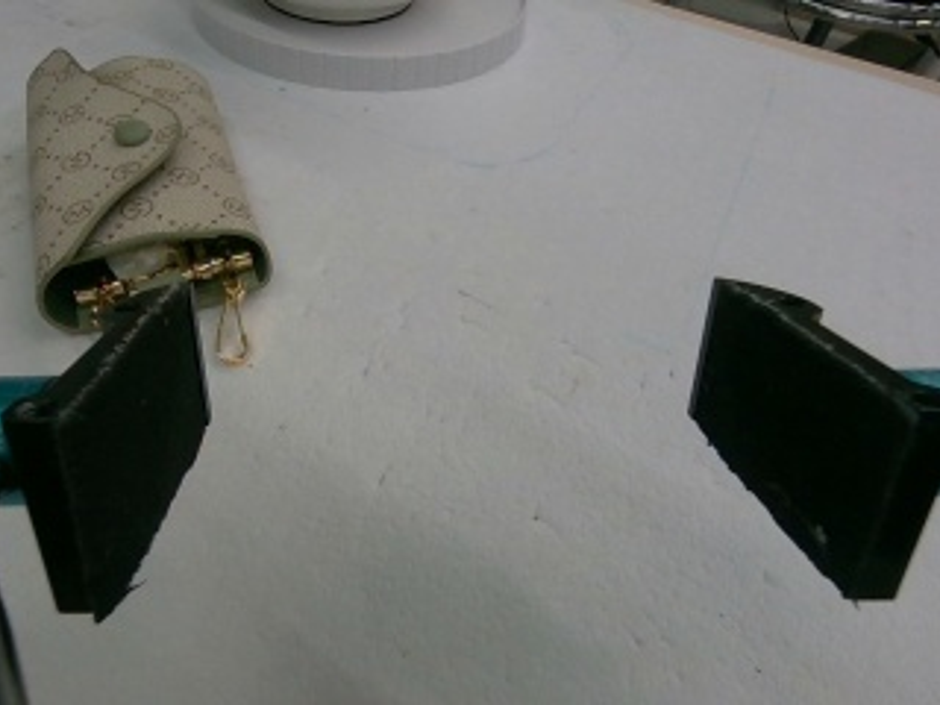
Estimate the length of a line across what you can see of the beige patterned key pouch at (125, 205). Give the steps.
True span ≈ 5.7 cm
Endpoints: (33, 205), (248, 205)
Span in the image = 248 - 33 = 215 px
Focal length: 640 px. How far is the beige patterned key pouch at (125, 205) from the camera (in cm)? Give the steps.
Distance = focal length · true span / span in the image = 640 · 5.7 / 215 = 17.0 cm
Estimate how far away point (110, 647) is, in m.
0.125
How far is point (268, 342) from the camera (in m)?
0.178
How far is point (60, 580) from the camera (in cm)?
7.1
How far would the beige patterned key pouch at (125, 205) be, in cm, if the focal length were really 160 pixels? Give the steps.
Distance = focal length · true span / span in the image = 160 · 5.7 / 215 = 4.2 cm
